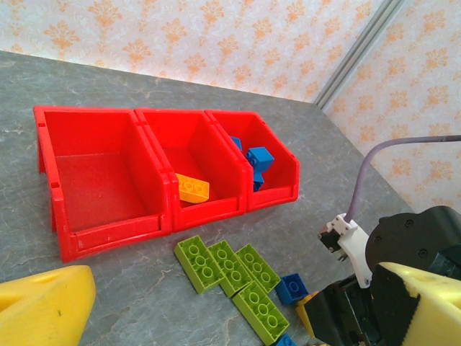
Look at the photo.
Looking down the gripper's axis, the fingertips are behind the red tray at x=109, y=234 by 17.0 centimetres.
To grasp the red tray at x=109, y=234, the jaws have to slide left.
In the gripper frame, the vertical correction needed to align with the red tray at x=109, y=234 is 11.6 centimetres down.
